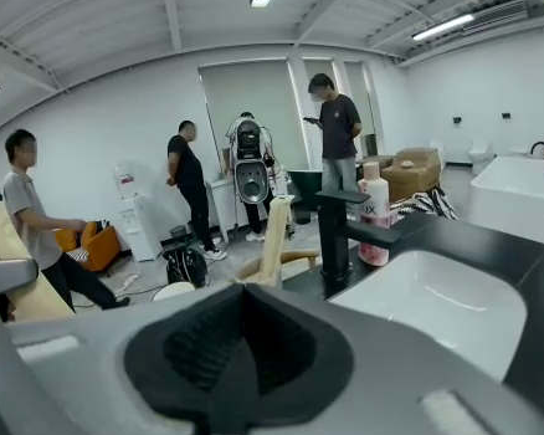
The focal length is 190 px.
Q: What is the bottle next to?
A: The bottle is next to the black faucet.
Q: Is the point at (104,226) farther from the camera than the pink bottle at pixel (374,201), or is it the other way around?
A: That would be the point at (104,226).
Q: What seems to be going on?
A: A robot or gripper seems to be working around a bathroom-style counter while several people stand in the room.
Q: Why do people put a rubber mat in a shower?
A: It gives their feet grip so they are less likely to slip on the wet floor.
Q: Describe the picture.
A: A fisheye view over a gripper shows a dark counter with a white basin, a black faucet and a bottle, with several people, a water dispenser and boxes in a white room behind.
